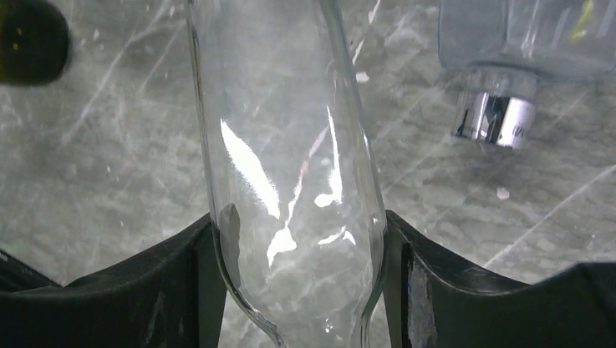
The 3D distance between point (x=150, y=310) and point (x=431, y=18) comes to 21.2 centimeters.
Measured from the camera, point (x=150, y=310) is 7.9 centimeters away.
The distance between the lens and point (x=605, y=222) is 20.1 centimeters.
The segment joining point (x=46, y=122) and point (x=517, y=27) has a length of 33.9 centimeters.
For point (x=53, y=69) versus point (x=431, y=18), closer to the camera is point (x=431, y=18).
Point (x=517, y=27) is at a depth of 13.8 centimeters.
